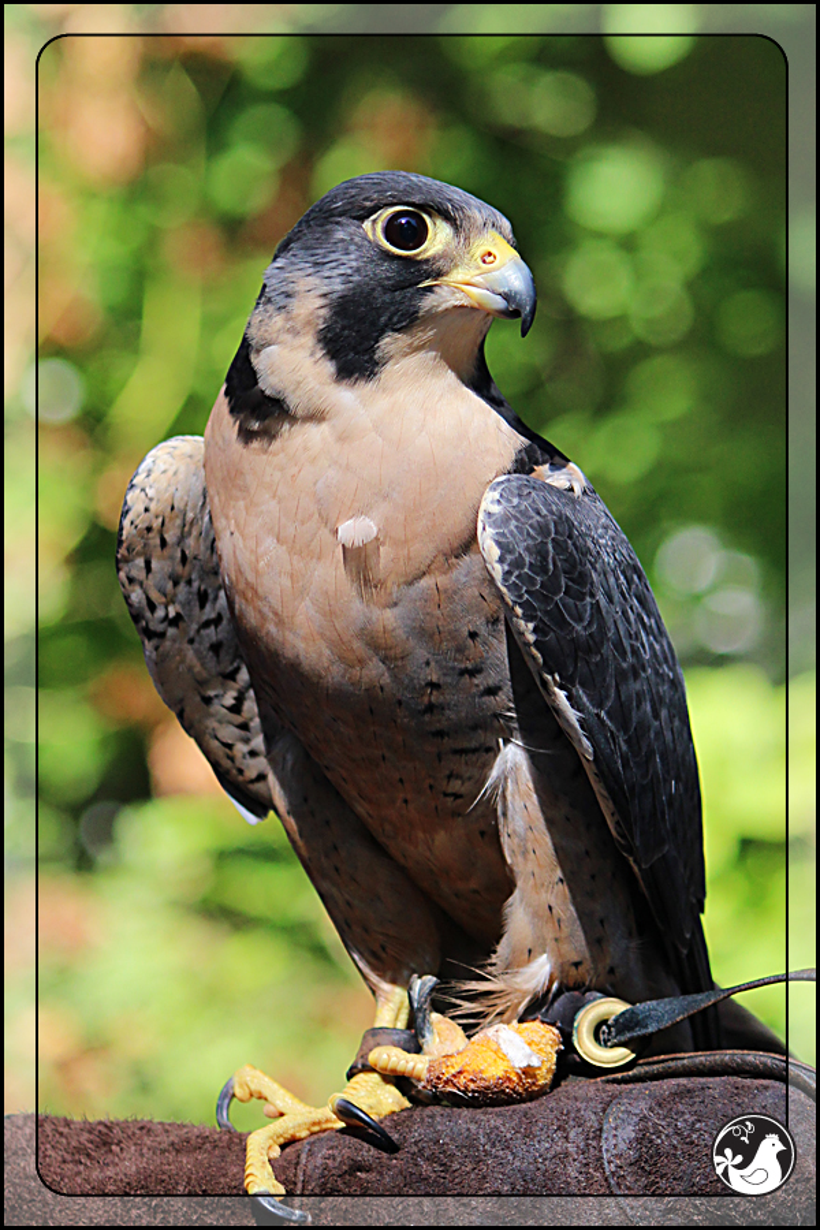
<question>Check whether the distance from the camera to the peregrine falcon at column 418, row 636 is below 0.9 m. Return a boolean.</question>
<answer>True</answer>
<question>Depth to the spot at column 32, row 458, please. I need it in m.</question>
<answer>Maybe 0.527 m.</answer>
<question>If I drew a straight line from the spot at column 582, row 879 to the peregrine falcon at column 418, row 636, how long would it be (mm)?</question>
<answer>Close to 95 mm.</answer>
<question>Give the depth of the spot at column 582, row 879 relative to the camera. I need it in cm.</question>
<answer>49.4 cm, roughly.</answer>
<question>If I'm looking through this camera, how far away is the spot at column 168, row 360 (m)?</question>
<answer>Close to 0.546 m.</answer>
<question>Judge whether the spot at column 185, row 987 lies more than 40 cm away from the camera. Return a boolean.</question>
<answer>True</answer>
